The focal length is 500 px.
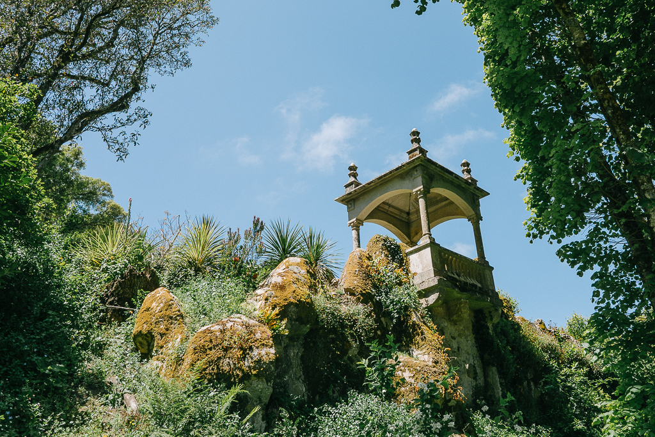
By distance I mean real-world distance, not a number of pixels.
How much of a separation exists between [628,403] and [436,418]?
3177mm

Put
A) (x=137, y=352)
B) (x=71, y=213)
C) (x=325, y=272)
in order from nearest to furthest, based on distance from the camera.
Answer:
(x=137, y=352) → (x=325, y=272) → (x=71, y=213)

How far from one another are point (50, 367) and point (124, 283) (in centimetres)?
351

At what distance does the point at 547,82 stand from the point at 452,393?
6.23m

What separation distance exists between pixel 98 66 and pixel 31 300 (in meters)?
9.25

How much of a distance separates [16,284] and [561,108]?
10773 mm

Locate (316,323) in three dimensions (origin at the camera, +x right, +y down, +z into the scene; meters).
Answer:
(-0.22, 2.19, 10.42)

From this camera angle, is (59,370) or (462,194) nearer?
(59,370)

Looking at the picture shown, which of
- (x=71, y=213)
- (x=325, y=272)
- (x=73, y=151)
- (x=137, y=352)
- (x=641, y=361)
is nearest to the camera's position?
(x=641, y=361)

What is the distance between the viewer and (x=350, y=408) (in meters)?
9.13

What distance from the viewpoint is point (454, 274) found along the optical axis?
12680 mm

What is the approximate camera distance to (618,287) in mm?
7766

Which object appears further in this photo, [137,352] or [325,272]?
[325,272]

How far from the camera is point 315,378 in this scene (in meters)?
9.88

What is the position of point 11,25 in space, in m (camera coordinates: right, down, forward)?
(-8.62, -5.25, 13.58)

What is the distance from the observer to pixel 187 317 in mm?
10023

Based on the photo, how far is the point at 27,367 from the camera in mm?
8711

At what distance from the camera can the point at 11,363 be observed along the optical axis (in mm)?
8711

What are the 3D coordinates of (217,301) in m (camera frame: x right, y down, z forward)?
(-2.30, 1.72, 10.40)

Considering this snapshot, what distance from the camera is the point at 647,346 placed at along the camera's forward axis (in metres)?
7.33

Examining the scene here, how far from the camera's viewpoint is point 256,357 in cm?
847

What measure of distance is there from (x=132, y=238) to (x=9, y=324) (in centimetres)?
496

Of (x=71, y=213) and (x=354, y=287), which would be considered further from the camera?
(x=71, y=213)
